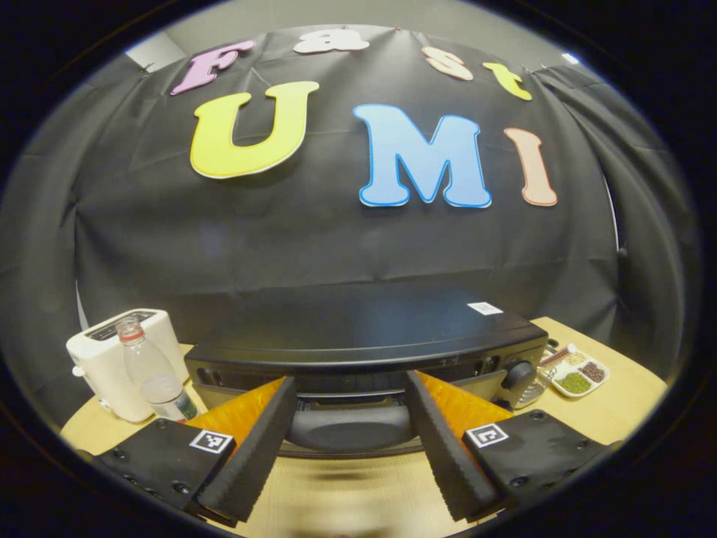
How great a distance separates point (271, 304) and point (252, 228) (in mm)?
270

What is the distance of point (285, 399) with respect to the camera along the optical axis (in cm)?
11.2

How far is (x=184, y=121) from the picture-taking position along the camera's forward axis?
40.4 centimetres

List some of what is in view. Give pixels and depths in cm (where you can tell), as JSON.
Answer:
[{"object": "water bottle", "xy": [151, 373]}, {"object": "toaster", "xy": [117, 359]}, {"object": "electric oven", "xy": [364, 336], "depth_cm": 20.3}]

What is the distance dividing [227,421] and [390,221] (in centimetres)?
50.2

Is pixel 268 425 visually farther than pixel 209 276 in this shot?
No

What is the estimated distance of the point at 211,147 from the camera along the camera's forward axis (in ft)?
1.431

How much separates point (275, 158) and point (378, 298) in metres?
0.418

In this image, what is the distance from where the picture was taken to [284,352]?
17.3 cm

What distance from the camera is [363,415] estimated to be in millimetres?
116

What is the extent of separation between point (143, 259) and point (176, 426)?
638 mm

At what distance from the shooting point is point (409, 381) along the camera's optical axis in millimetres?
136

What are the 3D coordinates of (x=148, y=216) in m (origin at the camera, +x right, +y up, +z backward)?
(-0.545, 0.164, -0.429)

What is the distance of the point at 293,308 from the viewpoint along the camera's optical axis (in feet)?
0.924

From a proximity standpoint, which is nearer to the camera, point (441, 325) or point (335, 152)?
point (441, 325)

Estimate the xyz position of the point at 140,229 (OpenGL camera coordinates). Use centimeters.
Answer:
(-57.4, 12.6, -42.8)

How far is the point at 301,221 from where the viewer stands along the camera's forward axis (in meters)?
0.495
